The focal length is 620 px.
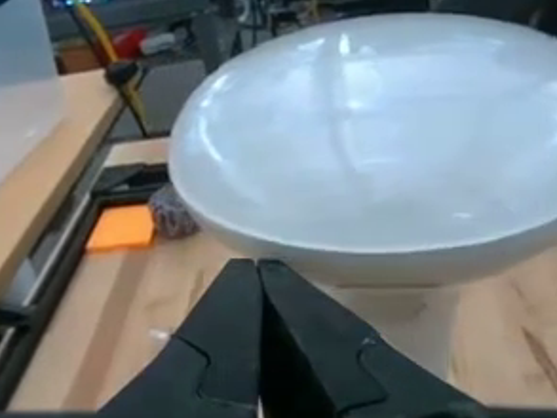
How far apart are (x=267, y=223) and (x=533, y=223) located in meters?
0.048

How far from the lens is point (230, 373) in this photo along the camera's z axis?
6.6 cm

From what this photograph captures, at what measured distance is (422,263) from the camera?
11.7cm

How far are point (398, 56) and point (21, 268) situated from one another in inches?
24.89

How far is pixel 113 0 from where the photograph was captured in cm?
230.6

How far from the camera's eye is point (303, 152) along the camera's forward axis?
13.4 centimetres

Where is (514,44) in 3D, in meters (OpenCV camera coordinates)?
(0.056, -0.040, 0.154)

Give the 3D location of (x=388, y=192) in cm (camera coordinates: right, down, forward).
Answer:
(2.1, -0.3, 12.4)

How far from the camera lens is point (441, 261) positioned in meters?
0.117

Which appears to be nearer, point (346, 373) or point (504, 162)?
point (346, 373)

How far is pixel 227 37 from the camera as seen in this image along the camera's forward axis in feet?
8.322

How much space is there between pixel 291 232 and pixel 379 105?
0.135 feet

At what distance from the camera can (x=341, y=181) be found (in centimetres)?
12.8

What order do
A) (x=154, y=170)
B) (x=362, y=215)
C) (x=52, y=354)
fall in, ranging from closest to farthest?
(x=362, y=215), (x=52, y=354), (x=154, y=170)

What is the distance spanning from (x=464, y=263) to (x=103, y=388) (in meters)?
0.450

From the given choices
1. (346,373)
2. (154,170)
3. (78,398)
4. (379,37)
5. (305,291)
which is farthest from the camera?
(154,170)

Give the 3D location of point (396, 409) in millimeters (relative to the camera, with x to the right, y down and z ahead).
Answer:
(11, 19, 60)

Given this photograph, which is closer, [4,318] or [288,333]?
[288,333]

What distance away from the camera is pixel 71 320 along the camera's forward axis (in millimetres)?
583

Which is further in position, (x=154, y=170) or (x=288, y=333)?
(x=154, y=170)

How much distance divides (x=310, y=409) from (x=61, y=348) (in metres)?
0.531

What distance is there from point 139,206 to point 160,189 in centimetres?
3.3

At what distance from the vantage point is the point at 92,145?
0.905 m
